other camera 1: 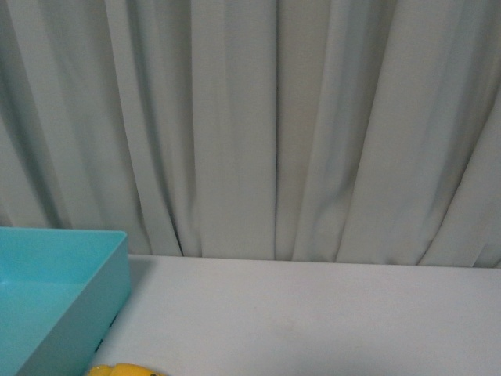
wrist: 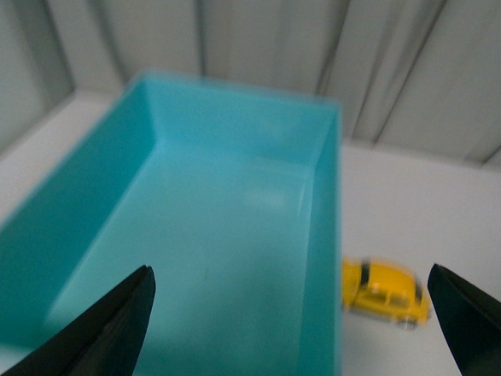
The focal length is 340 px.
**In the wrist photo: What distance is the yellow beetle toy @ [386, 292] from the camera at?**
11.6 inches

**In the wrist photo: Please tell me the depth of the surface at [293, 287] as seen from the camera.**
13.0 inches

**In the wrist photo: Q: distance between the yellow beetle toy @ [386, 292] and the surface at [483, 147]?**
12.4 inches

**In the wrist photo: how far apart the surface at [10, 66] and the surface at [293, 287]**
16.8 inches

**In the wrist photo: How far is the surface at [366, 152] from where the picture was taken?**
20.0 inches

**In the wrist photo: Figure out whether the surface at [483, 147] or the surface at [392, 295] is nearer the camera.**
the surface at [392, 295]

